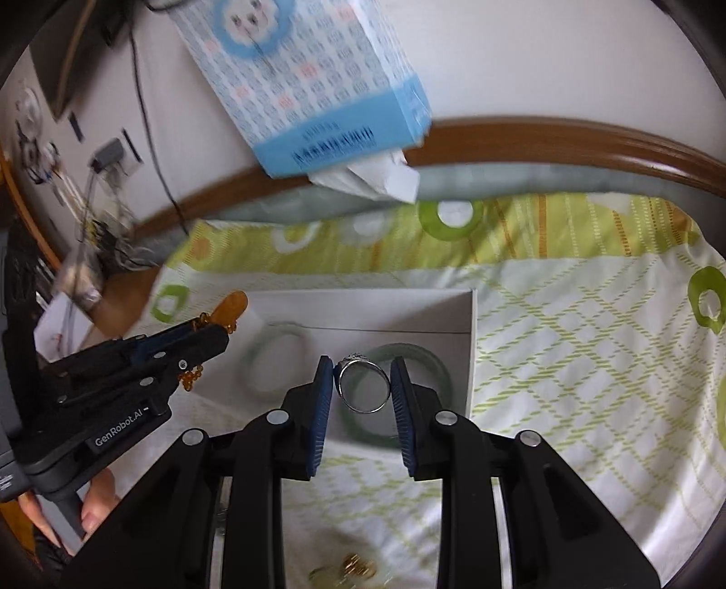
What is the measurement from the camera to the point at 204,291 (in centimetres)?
32.6

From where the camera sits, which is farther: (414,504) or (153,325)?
(153,325)

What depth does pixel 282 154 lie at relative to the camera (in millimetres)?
216

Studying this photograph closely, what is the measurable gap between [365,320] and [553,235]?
0.179 meters

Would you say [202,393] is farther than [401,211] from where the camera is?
No

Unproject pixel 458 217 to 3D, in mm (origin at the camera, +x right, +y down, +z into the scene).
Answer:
(93, -76, 249)

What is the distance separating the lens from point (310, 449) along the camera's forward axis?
6.8 centimetres

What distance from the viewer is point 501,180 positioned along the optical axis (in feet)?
0.785

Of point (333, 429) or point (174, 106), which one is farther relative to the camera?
point (174, 106)

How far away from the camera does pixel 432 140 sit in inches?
8.21

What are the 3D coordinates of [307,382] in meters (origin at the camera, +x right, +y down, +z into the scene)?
(-0.038, 0.061, 0.191)

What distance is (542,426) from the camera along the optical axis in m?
0.122

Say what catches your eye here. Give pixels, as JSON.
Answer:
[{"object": "white box", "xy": [471, 344]}]

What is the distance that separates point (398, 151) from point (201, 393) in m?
0.274

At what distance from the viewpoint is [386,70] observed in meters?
0.138

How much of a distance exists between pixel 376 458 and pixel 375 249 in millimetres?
190

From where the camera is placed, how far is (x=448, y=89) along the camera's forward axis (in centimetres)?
19.4

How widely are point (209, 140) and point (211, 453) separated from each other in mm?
400
